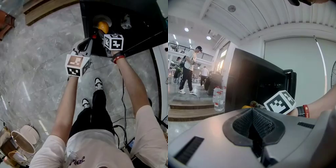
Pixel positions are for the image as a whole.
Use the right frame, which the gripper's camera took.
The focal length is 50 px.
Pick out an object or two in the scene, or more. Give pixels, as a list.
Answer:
- water bottle [219, 98]

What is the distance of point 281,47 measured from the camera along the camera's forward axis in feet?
4.46

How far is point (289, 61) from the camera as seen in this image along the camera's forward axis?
1.21 metres

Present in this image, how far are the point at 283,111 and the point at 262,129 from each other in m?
0.08

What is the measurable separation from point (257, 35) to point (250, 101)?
245.1cm

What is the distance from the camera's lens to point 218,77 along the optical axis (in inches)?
75.60

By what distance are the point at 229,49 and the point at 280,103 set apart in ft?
12.65

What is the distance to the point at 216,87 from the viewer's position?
1518 mm

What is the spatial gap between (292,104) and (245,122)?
126 millimetres

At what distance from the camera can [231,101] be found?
0.18 meters

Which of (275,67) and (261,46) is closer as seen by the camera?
(275,67)

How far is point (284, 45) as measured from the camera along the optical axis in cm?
131.0

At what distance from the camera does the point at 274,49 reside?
1.48 m

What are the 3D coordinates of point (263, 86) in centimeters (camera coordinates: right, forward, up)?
(11.5, 50.0, -2.2)

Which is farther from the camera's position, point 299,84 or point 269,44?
point 269,44

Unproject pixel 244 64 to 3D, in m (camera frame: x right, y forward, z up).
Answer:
(-0.034, 0.232, 0.092)

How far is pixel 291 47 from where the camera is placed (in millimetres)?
1178
